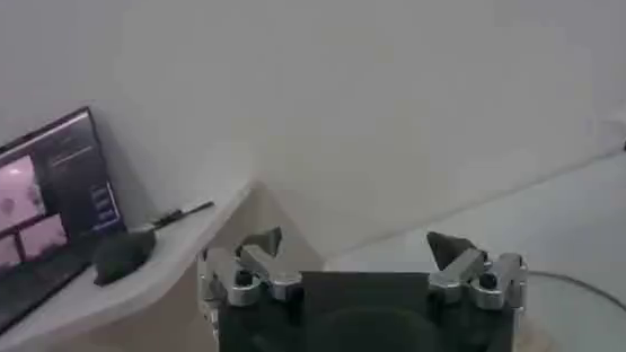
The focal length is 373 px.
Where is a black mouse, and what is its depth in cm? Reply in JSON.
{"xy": [123, 256], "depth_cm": 44.0}
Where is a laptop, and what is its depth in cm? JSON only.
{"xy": [40, 201], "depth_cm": 69.9}
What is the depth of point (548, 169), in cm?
64.1
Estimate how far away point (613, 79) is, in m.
0.589
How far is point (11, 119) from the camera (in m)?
0.717
